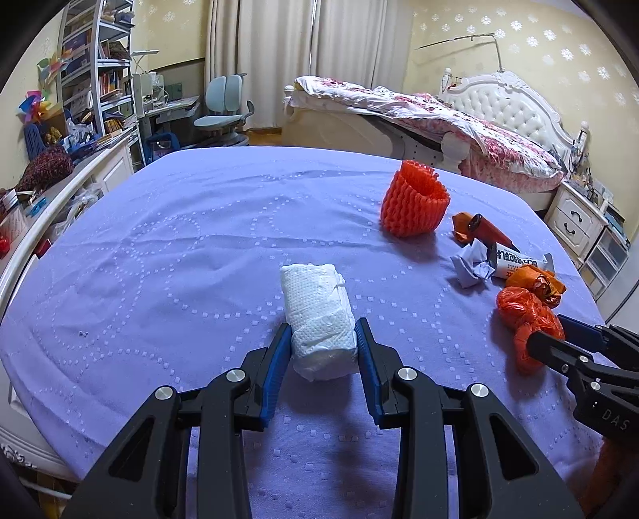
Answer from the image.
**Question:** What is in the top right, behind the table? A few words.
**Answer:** A bed with a tufted white headboard

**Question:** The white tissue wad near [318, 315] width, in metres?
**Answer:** 0.030 meters

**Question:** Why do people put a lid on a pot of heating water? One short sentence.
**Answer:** A lid traps heat so the water boils faster.

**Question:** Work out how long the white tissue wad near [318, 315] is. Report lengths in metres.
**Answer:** 0.060 meters

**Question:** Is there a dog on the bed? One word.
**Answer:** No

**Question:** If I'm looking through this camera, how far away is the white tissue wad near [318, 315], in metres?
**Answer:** 0.111 meters

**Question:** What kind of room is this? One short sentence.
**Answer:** It is a bedroom with a cloth-covered table in the foreground.

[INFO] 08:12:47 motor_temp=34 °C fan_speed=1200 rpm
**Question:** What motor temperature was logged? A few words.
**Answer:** 34 °C

